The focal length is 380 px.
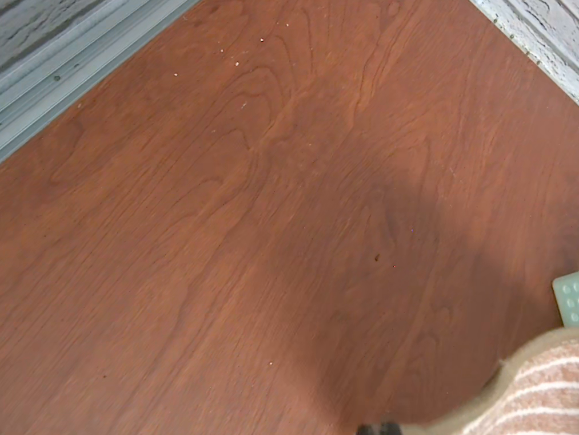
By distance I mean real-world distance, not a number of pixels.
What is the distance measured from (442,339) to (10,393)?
0.321 meters

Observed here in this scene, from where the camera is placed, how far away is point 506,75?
0.462 meters

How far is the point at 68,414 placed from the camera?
0.293 metres

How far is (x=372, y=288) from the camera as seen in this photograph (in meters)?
0.349

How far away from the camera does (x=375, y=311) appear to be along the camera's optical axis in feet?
1.128

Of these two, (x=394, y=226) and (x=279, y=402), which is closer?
(x=279, y=402)

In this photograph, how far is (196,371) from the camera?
31.0 cm

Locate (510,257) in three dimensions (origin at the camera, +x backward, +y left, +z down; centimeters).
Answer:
(-38.7, -24.8, 4.3)

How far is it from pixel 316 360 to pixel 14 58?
0.335 m

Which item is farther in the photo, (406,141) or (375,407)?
(406,141)

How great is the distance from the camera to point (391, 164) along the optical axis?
388 millimetres

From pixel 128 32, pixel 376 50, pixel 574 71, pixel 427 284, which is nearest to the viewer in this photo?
pixel 427 284

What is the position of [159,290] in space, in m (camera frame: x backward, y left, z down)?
(-0.322, 0.091, 0.051)

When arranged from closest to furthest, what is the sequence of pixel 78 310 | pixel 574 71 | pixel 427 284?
pixel 78 310
pixel 427 284
pixel 574 71

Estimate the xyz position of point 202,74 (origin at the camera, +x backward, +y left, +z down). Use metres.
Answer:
(-0.376, 0.072, -0.121)

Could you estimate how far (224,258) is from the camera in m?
0.335

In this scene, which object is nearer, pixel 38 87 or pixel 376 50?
pixel 38 87

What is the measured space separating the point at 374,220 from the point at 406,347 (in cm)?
11.6

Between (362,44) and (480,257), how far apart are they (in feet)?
0.848

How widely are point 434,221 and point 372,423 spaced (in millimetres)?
188

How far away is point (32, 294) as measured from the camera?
310 millimetres

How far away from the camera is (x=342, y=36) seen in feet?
1.383

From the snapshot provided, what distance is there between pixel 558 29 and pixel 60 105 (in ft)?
2.004
